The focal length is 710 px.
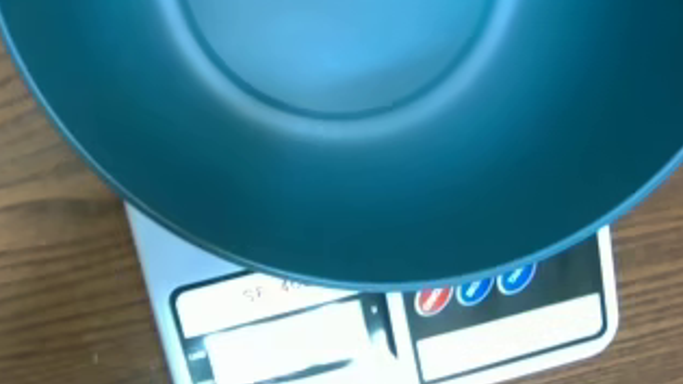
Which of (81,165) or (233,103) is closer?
(233,103)

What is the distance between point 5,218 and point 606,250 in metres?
0.202

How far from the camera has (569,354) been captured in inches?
9.90

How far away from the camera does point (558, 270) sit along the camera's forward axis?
0.245 meters

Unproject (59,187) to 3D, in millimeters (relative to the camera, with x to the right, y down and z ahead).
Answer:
(-95, -2, 229)

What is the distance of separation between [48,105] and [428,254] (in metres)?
0.086

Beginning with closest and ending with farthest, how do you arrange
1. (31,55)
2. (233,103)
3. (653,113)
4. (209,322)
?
(31,55) < (653,113) < (233,103) < (209,322)

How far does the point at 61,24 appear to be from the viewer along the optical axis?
0.500 ft

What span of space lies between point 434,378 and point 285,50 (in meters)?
0.120

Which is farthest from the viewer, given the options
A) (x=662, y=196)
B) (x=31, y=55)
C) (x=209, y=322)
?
(x=662, y=196)

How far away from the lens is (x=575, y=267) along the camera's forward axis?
0.806 feet

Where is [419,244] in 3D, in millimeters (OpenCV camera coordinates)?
(17, 12, 165)

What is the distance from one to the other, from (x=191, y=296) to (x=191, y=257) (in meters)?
0.013

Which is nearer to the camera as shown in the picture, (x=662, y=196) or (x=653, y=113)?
(x=653, y=113)

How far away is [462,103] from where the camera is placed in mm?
208

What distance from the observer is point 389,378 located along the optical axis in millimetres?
238

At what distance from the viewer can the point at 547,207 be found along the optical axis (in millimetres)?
166

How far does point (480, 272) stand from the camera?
15.0cm

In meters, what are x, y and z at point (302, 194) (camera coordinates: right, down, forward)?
(-0.011, 0.001, 0.184)

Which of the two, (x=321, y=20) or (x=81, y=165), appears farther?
(x=81, y=165)

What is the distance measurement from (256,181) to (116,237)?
0.077 metres

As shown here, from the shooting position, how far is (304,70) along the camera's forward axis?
0.205 meters

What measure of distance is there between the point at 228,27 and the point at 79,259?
0.095 meters
